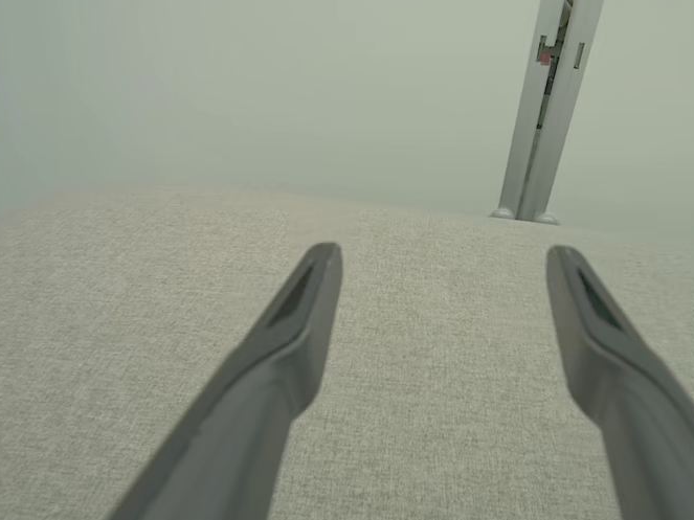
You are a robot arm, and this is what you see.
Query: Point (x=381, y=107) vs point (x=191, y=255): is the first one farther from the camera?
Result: yep
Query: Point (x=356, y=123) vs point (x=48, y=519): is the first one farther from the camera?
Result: yep
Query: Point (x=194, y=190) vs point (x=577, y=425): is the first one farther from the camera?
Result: yep
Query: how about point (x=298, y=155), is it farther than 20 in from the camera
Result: yep
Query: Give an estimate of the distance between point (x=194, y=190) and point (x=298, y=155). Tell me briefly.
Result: Taking depth into account, point (x=194, y=190) and point (x=298, y=155) are 12.4 in apart.
